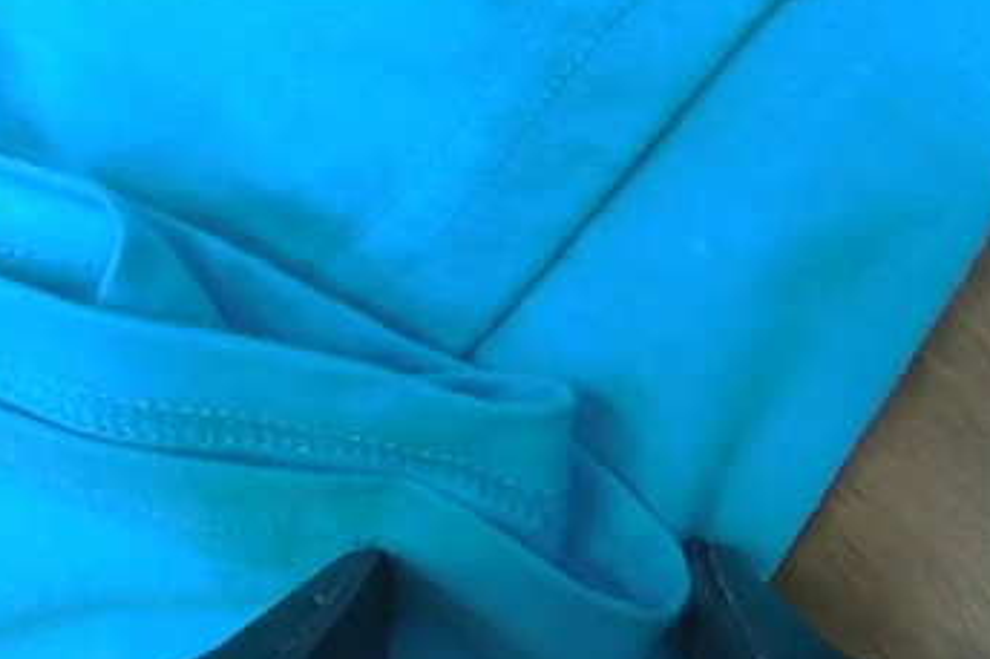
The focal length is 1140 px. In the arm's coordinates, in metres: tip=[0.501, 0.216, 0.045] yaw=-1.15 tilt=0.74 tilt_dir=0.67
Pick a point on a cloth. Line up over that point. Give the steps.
Cloth: pixel (243, 159)
Where the gripper would land: (532, 575)
Gap right in the image ≈ -0.035 m
Gap up in the image ≈ 0.054 m
Image right, in the arm's axes = (cos(yaw), sin(yaw)) = (cos(-1.15), sin(-1.15)) = (0.408, -0.913)
Image up, in the arm's axes = (-sin(yaw), cos(yaw)) = (0.913, 0.408)
Move = gap right * image right + gap up * image up = -0.035 * (0.408, -0.913) + 0.054 * (0.913, 0.408) = (0.035, 0.054) m
Goal = tip + move = (0.501, 0.216) + (0.035, 0.054) = (0.536, 0.270) m
Length of the move = sqrt(0.035^2 + 0.054^2) = 0.064 m
Lined up before the move (within 0.02 m)? 0.064 >= 0.02, so no
